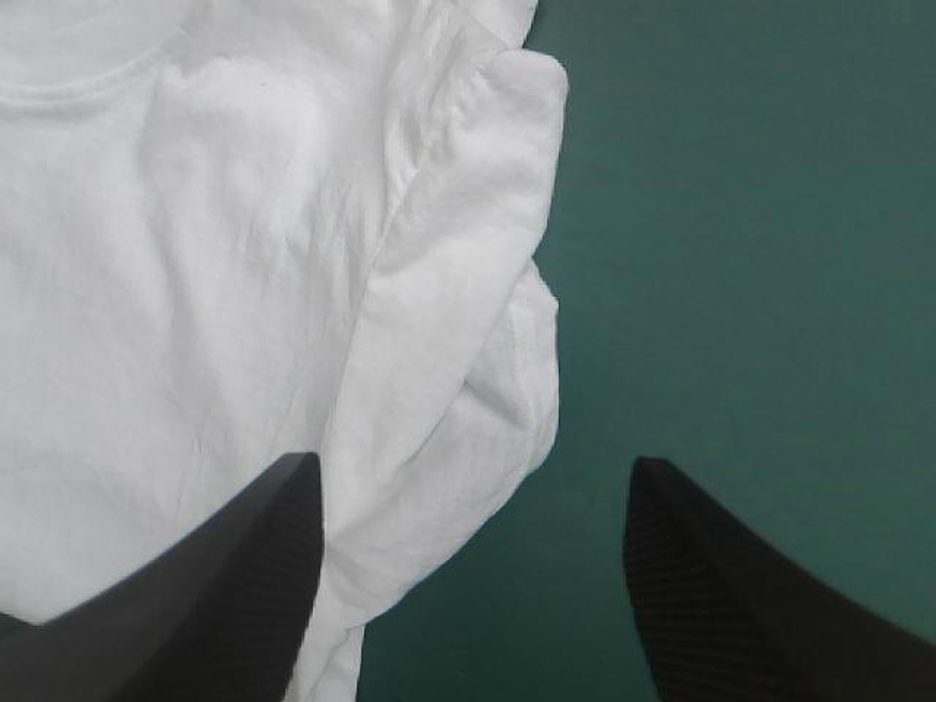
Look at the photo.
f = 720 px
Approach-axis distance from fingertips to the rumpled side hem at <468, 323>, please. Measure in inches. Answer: 5.1 inches or so.
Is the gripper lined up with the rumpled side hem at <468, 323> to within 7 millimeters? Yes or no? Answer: No
